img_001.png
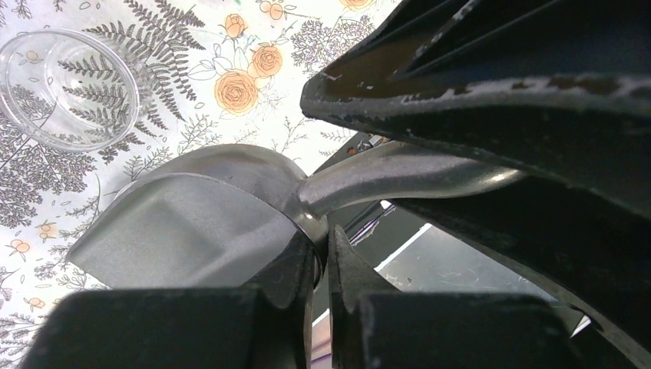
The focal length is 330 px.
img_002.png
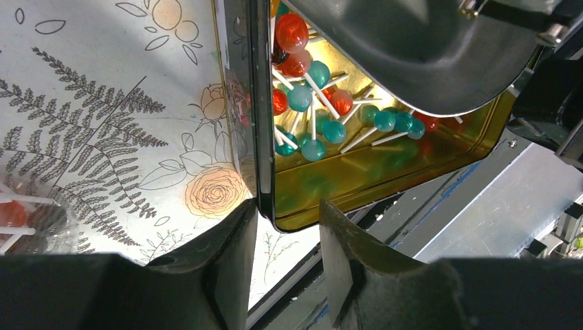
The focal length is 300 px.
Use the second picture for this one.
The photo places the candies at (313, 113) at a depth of 17 cm.
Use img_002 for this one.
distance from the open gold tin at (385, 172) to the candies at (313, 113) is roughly 6 cm
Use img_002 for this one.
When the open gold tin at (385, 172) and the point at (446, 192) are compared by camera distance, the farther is the point at (446, 192).
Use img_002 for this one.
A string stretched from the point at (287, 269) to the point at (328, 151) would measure 12 cm.
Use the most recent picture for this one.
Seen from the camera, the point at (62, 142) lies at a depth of 13 cm.
